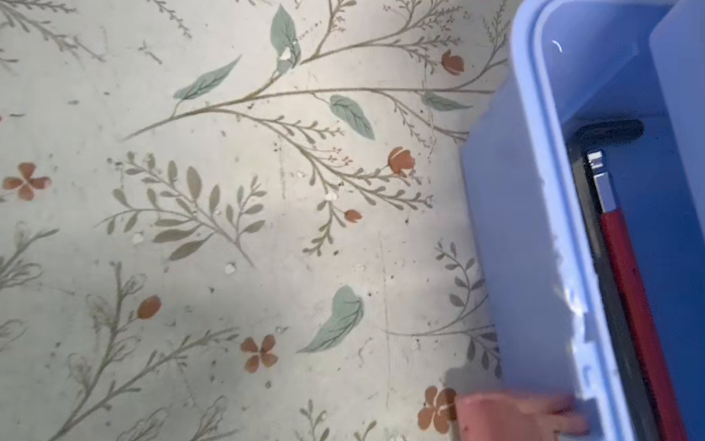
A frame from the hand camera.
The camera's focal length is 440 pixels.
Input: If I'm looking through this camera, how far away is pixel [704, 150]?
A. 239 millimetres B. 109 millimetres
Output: B.
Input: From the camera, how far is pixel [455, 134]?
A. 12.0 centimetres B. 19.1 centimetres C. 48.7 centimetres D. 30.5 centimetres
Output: B.
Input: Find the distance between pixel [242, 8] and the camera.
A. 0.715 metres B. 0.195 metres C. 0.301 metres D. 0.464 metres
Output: B.
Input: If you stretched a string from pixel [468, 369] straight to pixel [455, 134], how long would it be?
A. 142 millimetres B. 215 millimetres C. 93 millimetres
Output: C.
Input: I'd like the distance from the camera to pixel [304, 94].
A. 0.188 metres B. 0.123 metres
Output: A.
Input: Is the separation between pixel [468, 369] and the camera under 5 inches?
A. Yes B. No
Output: B.
